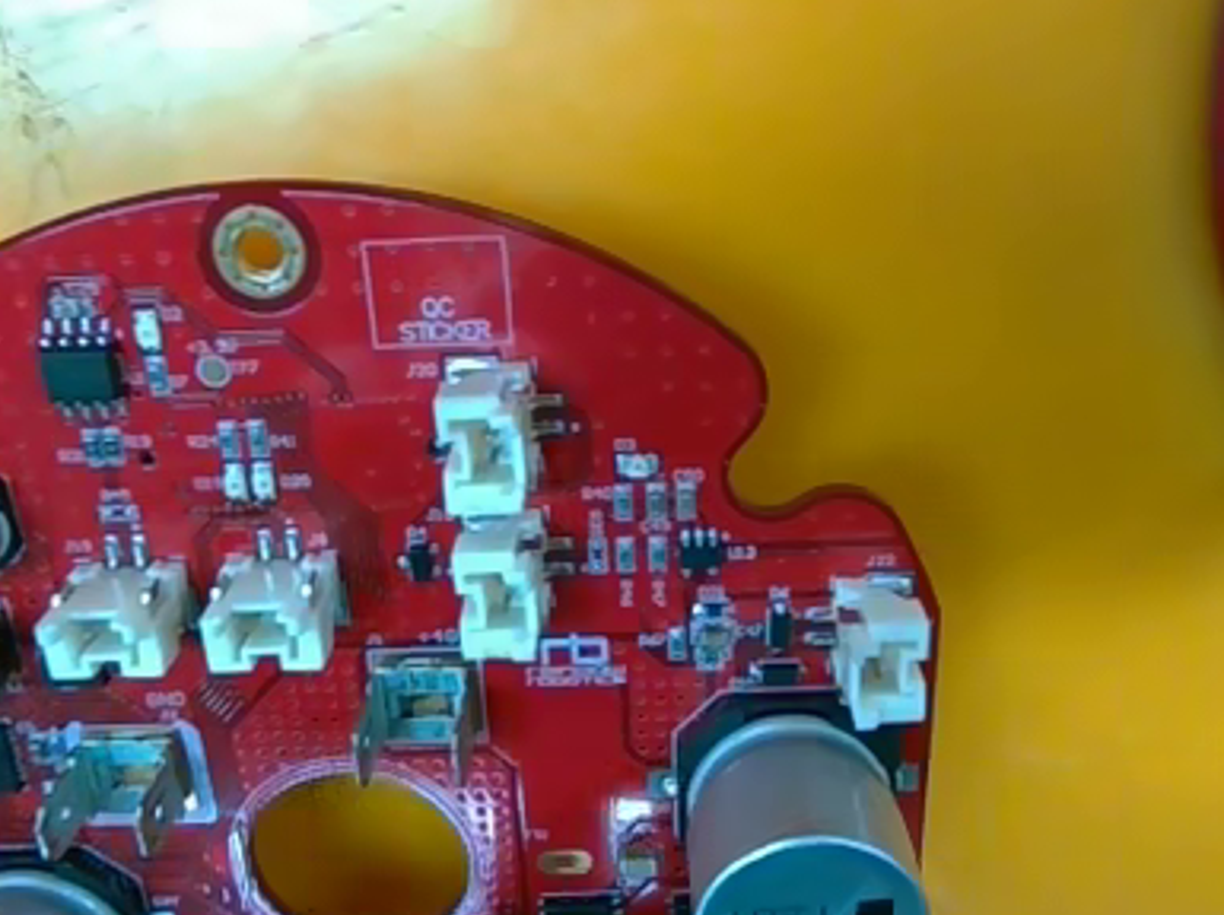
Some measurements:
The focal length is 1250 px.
(1) Not the pixel distance, the real one: how far is the circuit board seen at (195, 516) from the white plug seen at (885, 652)? Use inches. Return JSON.
Solution: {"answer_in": 2.1}
(2) How long is the white plug seen at (885, 652) in actual size? Use inches. Return JSON.
Solution: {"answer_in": 0.4}
(3) How far away does the white plug seen at (885, 652) sit from the point where this was shot? Use inches. Return JSON.
Solution: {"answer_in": 3.8}
